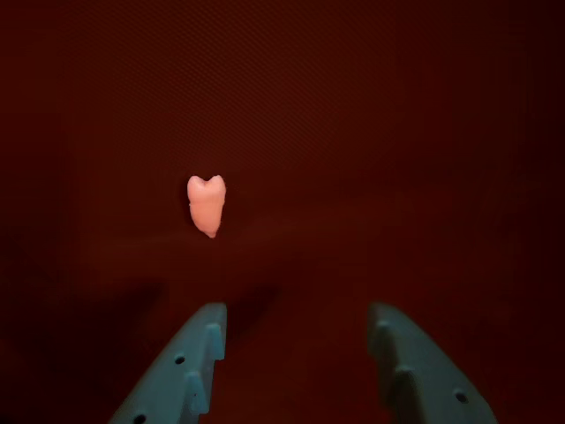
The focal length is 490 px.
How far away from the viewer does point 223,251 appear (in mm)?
185

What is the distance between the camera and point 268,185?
0.180 meters

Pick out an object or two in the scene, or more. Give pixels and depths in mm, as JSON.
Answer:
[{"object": "pellet", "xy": [206, 204], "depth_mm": 165}]

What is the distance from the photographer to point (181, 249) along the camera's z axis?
18.1 centimetres

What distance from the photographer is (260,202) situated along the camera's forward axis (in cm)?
18.5
